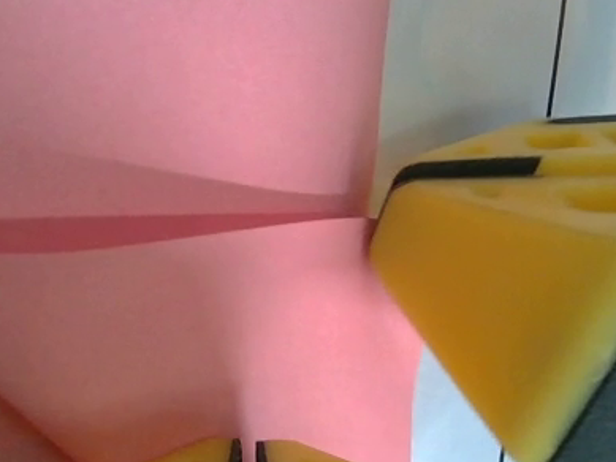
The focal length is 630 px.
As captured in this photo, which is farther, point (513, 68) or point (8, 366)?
point (513, 68)

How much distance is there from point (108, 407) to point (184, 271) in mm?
20

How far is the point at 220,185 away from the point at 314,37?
31 millimetres

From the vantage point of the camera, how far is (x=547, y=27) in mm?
179

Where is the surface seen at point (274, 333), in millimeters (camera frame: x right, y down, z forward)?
(-5, 16, 101)

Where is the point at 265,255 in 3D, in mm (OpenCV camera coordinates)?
(-7, 4, 96)

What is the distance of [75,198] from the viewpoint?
0.069 meters

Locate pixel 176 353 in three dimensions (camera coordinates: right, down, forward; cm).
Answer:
(-1.8, 1.7, 8.3)

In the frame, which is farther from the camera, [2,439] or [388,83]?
[388,83]

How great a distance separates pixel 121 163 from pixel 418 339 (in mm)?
90

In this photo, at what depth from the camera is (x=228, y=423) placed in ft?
0.308

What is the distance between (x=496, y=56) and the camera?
0.156 meters

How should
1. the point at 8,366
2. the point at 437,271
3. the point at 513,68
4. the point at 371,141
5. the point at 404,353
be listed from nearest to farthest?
1. the point at 8,366
2. the point at 437,271
3. the point at 371,141
4. the point at 404,353
5. the point at 513,68

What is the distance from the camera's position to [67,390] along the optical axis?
70 mm

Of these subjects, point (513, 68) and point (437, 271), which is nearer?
point (437, 271)

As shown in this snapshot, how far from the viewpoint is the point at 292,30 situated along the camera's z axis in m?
0.096

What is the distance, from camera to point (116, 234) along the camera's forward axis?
74 millimetres

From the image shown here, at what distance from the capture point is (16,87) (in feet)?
0.206

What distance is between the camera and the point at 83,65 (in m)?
0.069

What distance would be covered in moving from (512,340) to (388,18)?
0.207 feet

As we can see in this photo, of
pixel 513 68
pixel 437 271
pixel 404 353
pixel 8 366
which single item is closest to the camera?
pixel 8 366

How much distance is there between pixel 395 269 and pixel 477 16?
2.93 inches

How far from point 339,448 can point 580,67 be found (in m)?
0.150
